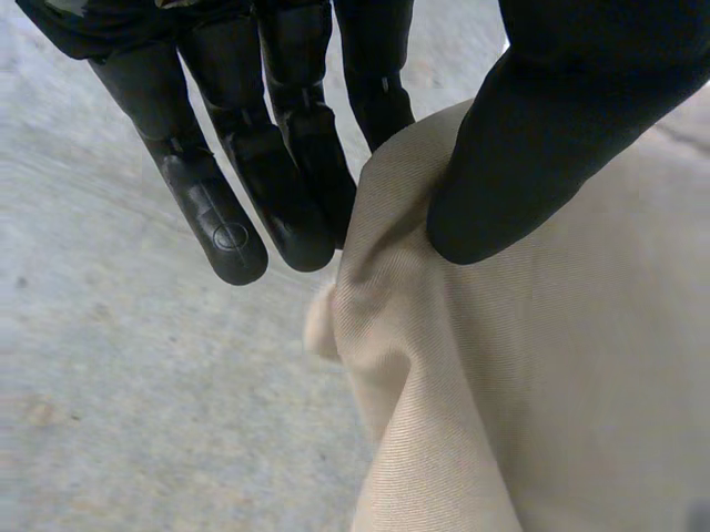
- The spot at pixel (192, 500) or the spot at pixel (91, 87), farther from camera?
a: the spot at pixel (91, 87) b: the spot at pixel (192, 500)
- a: the spot at pixel (91, 87)
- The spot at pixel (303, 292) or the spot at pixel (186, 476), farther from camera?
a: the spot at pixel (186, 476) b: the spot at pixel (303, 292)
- b: the spot at pixel (303, 292)
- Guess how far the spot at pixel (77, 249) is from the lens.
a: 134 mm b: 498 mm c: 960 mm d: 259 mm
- b: 498 mm
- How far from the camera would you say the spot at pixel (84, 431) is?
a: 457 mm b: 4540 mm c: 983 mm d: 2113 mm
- a: 457 mm
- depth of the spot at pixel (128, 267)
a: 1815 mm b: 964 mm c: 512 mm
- c: 512 mm
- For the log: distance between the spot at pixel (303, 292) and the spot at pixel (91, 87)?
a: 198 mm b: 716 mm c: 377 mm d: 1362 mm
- c: 377 mm
